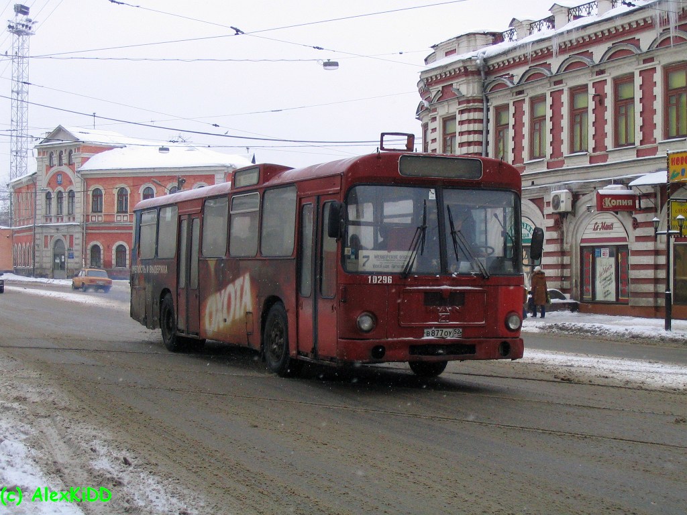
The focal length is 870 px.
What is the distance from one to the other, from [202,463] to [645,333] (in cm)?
1723

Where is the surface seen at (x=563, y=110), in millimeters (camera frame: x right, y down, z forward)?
(7735, -5160, 30625)

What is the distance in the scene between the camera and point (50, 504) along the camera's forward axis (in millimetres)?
5395

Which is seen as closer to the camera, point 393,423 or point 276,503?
point 276,503

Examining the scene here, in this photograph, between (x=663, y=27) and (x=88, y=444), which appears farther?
(x=663, y=27)

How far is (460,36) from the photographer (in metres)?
35.5

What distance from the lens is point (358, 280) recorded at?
10094mm

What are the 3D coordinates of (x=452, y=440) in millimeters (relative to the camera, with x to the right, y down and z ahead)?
(938, 1574, 7488)

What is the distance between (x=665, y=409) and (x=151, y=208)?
446 inches

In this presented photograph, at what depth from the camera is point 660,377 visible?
12062mm

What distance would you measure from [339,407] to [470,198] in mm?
3122

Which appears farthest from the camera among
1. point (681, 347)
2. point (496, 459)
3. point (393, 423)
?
point (681, 347)

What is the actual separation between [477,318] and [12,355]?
26.2 feet

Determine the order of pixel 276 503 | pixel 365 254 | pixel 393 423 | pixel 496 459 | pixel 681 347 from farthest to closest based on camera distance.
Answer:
pixel 681 347, pixel 365 254, pixel 393 423, pixel 496 459, pixel 276 503

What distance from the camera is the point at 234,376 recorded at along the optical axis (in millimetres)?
11969

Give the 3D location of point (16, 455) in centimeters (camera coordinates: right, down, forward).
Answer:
(-248, 150, 660)

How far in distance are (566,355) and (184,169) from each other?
6121 cm

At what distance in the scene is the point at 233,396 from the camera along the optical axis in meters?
9.97

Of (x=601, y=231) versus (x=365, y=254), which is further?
(x=601, y=231)

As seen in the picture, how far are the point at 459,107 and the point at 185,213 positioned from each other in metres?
21.4

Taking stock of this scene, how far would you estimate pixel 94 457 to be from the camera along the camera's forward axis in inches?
267

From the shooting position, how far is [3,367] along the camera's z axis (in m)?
12.5

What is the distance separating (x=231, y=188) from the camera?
13695 mm
